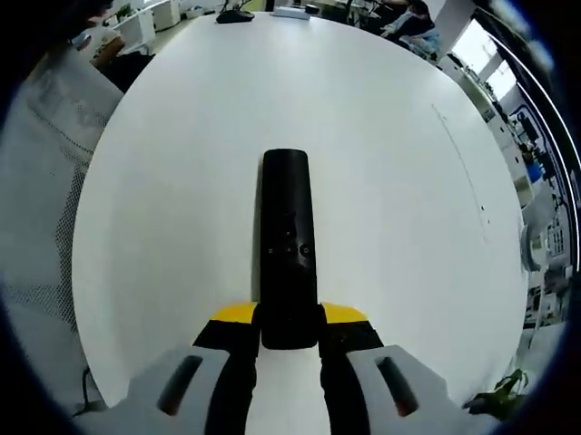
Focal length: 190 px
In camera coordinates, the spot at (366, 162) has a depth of 7.1 in.
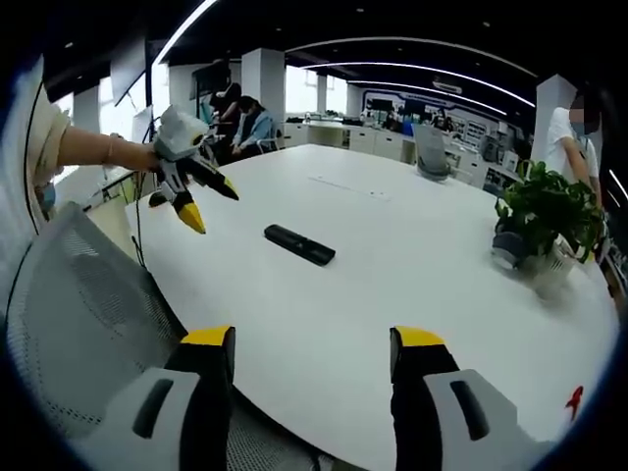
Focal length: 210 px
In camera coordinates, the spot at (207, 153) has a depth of 79.4 in.
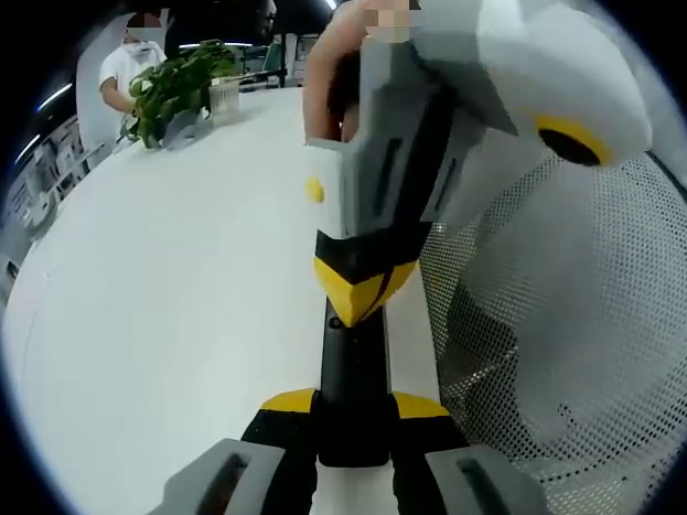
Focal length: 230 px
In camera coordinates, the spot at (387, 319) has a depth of 6.2 in.
